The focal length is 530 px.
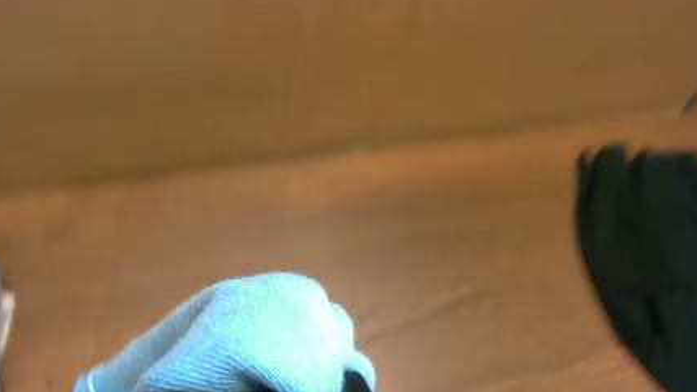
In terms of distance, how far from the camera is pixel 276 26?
581 mm

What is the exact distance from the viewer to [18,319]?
0.568 meters

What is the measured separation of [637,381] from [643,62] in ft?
1.657

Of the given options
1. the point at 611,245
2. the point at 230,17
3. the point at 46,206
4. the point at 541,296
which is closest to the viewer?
the point at 230,17

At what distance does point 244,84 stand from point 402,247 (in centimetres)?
30.1

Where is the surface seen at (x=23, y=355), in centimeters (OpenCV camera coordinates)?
(-35.1, 17.2, 54.8)

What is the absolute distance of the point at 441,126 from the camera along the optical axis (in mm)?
848

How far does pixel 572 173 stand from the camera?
87.8 centimetres

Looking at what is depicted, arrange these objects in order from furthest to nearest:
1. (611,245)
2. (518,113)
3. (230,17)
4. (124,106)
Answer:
1. (518,113)
2. (611,245)
3. (124,106)
4. (230,17)

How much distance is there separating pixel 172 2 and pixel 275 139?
0.262m

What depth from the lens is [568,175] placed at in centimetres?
87.6

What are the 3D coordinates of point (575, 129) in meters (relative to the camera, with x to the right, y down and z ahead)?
(0.394, -0.115, 0.944)

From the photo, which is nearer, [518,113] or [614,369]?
[614,369]

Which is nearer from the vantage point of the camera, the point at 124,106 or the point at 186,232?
the point at 124,106

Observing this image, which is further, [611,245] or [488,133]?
[488,133]

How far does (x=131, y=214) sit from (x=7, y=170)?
0.154 m

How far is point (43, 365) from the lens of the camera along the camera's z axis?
54.7 cm

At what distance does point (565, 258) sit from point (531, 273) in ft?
0.213

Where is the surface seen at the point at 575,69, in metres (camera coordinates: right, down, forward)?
(0.349, -0.195, 0.837)

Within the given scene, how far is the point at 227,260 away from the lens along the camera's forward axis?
664mm

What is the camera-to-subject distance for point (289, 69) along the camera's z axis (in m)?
0.639

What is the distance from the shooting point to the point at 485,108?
0.844 m
